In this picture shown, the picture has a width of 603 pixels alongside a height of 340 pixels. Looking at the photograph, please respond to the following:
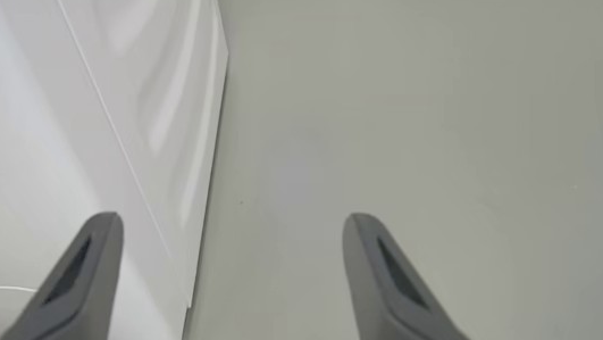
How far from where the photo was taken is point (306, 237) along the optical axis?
561mm

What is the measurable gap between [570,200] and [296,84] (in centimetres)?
32.9

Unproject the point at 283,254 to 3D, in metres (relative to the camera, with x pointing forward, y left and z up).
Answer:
(0.550, 0.019, -0.081)

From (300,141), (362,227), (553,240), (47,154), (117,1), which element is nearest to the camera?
(362,227)

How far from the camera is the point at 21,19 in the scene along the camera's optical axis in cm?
23.3

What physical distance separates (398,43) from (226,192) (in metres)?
0.323

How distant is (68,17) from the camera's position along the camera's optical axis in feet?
0.904

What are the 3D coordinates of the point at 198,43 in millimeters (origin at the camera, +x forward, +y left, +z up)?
(569, 108, 133)

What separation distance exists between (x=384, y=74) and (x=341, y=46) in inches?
3.24

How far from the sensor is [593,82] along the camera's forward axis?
2.215ft

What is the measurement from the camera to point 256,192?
1.983ft

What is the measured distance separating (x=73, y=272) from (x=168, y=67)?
38.9 centimetres

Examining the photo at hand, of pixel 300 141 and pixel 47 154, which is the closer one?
pixel 47 154

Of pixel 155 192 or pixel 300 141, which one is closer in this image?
pixel 155 192

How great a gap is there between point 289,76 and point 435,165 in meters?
0.226

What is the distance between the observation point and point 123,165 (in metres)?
0.348

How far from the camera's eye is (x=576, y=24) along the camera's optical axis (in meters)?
0.751

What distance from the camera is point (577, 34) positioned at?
2.414ft

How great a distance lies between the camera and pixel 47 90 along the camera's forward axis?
25.5cm

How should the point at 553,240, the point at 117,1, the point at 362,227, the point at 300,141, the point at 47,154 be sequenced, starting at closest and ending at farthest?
the point at 362,227
the point at 47,154
the point at 117,1
the point at 553,240
the point at 300,141

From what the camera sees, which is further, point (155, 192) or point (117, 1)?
point (155, 192)

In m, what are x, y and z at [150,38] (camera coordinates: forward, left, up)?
(0.411, 0.116, 0.102)

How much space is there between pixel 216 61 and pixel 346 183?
21.3cm
